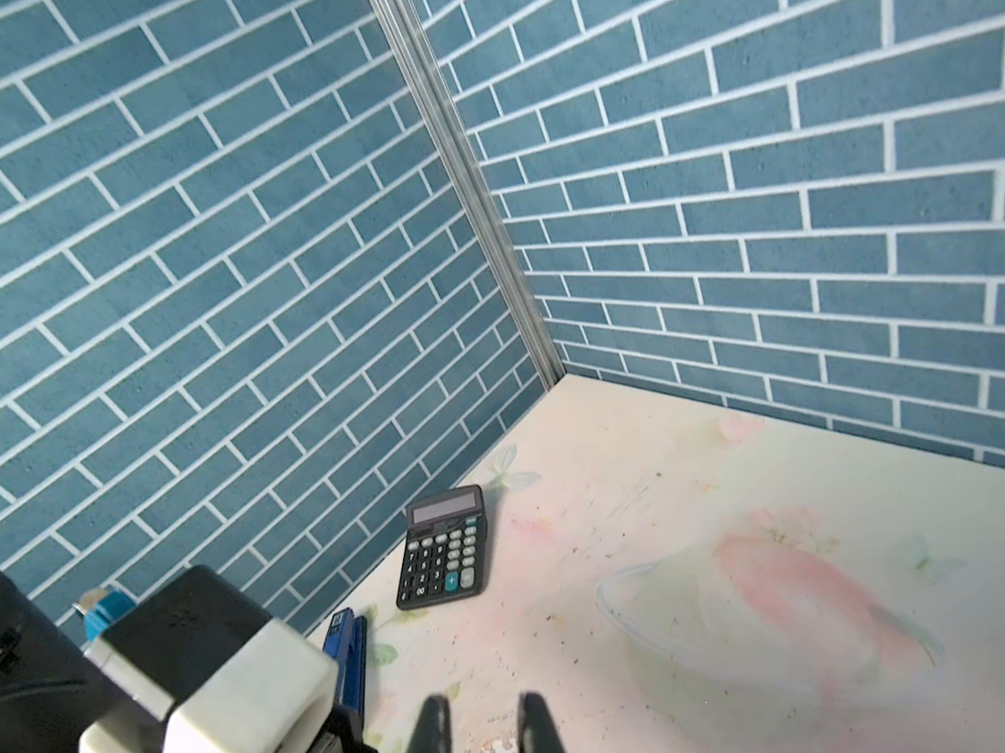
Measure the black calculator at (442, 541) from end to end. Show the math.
Physical size ≈ 14.5 cm
Edge pixels: (440, 603), (444, 492)
Apparent size = √((444 − 440)² + (603 − 492)²) = 111 px
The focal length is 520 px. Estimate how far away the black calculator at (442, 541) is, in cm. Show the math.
Distance = focal length × physical size ÷ apparent size = 520 × 14.5 ÷ 111 = 67.9 cm
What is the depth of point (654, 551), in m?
0.555
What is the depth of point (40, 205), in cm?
50.4
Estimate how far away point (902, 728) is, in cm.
36.4
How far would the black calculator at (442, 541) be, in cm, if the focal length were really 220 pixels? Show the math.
Distance = focal length × physical size ÷ apparent size = 220 × 14.5 ÷ 111 = 28.7 cm
